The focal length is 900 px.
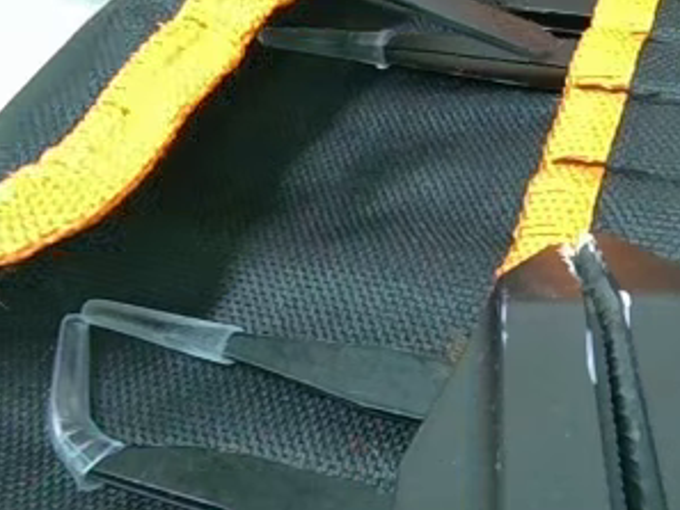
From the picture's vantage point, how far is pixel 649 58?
5.21 inches

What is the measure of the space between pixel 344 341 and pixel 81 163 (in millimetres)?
43

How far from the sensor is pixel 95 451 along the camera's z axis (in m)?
0.11

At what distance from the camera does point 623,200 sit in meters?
0.11

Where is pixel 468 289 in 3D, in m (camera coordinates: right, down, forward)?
(0.017, 0.004, 0.118)

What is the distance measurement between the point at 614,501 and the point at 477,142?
0.273ft

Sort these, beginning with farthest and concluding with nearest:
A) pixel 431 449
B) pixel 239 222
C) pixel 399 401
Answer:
1. pixel 239 222
2. pixel 399 401
3. pixel 431 449

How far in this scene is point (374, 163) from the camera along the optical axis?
0.14 m

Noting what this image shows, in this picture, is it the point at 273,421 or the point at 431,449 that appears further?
the point at 273,421

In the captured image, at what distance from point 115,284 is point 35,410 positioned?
0.79 inches

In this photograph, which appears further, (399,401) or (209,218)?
(209,218)

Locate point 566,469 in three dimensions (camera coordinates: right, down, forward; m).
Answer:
(0.016, 0.015, 0.062)

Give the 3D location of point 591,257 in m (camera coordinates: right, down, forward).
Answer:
(0.027, 0.000, 0.095)

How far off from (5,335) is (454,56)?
7.7cm

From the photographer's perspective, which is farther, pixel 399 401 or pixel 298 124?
pixel 298 124

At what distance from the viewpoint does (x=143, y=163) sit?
0.13m

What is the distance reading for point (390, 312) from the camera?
0.12 m

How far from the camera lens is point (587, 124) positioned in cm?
12.5

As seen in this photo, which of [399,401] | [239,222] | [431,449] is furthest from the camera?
[239,222]

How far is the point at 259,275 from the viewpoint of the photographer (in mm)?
128

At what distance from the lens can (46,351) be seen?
0.13 metres

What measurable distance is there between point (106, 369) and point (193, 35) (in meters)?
0.05
